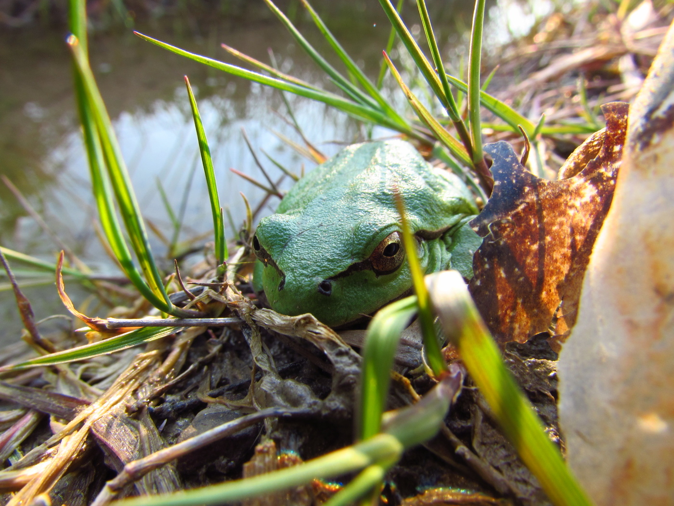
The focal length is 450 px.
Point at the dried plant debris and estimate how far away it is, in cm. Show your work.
Location: (542, 235)
Endpoints: (496, 339), (607, 104)
Size in the image = sqrt((607 - 496)^2 + (339 - 104)^2) = 260 px
Physical size: about 3.6 cm
Depth = focal length * physical size / size in the image = 450 * 3.6 / 260 = 6.2 cm
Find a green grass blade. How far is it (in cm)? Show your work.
Location: (294, 88)
Endpoints: (136, 33), (421, 137)
Size in the image = sqrt((421 - 136)^2 + (137 - 33)^2) = 303 px
Physical size: about 6.1 cm
Depth = focal length * physical size / size in the image = 450 * 6.1 / 303 = 9.1 cm
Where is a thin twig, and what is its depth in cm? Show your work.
Location: (171, 322)
Endpoints: (105, 325), (241, 321)
Size in the image = sqrt((241 - 105)^2 + (325 - 321)^2) = 136 px
Physical size: about 2.0 cm
Depth = focal length * physical size / size in the image = 450 * 2.0 / 136 = 6.6 cm
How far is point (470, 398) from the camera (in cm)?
6.0
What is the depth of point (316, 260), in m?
0.071
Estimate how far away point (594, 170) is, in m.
0.064
